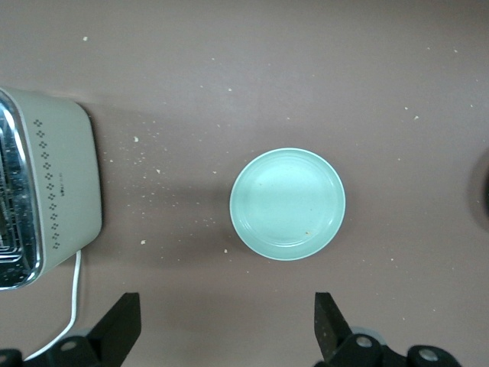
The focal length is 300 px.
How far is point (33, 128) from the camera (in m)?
0.347
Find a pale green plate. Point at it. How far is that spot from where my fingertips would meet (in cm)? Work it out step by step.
Where the fingertips would meet: at (228, 298), depth ≈ 16.4 cm
Pale green plate: at (288, 203), depth ≈ 52.6 cm
Ahead = object depth − fingertip depth = 52.6 − 16.4 = 36.2 cm
Right of the fingertips ≈ 8.4 cm
Down from the fingertips ≈ -3.2 cm
Straight-line distance = √(ahead² + right² + down²) = √(36.2² + 8.4² + (-3.2)²) = 37.3 cm
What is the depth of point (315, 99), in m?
0.500
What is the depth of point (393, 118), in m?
0.507
